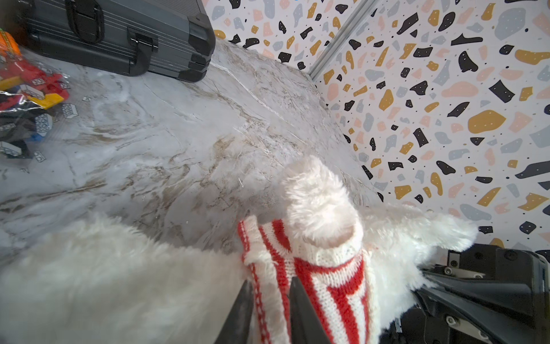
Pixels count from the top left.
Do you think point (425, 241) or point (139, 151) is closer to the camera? Looks like point (425, 241).
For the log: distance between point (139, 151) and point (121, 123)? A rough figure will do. Approximately 2 inches.
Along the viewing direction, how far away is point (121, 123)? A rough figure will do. Roughly 10 inches from the viewpoint.
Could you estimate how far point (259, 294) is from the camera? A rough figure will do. The camera is 4 inches from point (259, 294).
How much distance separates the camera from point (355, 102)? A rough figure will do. Somewhere near 29 inches.
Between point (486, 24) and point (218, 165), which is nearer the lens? Should be point (218, 165).
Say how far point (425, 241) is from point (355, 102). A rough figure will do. About 27 inches.
